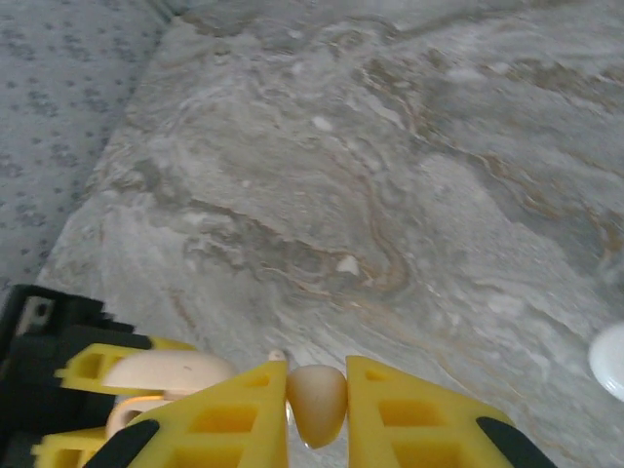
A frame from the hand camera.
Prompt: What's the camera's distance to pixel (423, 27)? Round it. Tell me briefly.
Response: The range from the camera to pixel (423, 27) is 42 cm.

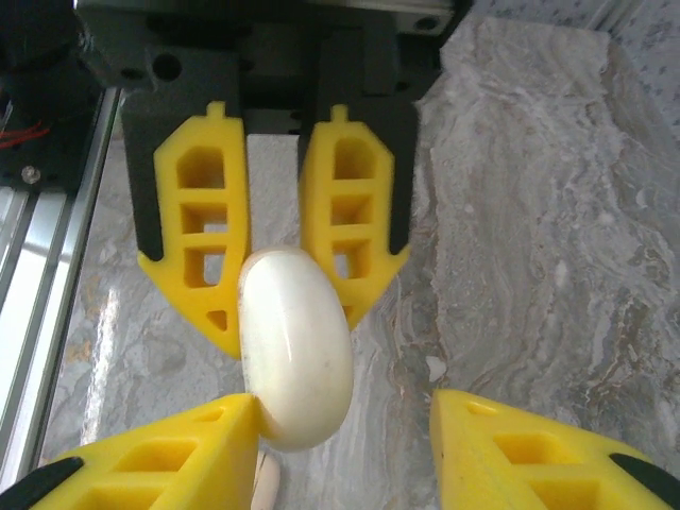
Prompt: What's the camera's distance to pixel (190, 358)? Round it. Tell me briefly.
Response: The range from the camera to pixel (190, 358) is 32 cm.

